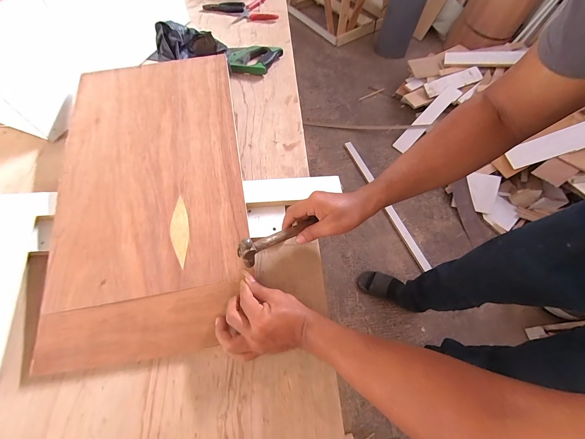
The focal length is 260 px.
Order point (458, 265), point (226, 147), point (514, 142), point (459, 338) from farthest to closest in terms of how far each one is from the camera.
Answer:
point (459, 338), point (458, 265), point (226, 147), point (514, 142)

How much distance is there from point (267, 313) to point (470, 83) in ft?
5.655

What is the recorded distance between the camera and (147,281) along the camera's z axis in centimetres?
42.7

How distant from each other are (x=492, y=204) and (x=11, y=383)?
1728 millimetres

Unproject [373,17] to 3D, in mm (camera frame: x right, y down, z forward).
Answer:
(591, -1479, 1901)

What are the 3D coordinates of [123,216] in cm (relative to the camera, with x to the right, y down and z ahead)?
(-30.2, -0.5, 46.2)

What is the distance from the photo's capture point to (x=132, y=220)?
18.04 inches

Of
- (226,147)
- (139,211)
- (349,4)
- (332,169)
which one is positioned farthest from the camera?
(349,4)

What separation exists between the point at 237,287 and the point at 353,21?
7.163 feet

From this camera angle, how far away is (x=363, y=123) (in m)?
1.584

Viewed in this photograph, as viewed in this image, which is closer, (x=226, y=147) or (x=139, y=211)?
(x=139, y=211)

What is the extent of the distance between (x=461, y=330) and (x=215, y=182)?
3.823 ft

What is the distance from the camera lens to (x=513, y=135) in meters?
0.357

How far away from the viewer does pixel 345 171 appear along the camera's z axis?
4.720 ft

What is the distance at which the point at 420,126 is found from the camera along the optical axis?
1465 mm

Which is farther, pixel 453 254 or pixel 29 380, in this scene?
pixel 453 254

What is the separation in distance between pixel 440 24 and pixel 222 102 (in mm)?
2081

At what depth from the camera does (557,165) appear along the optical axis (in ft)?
3.765

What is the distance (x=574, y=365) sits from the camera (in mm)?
495

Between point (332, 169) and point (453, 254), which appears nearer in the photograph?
point (453, 254)

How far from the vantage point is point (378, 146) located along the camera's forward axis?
4.961ft

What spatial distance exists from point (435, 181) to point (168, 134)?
499 mm

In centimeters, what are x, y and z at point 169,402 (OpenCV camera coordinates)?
(-17.7, 26.4, 37.5)
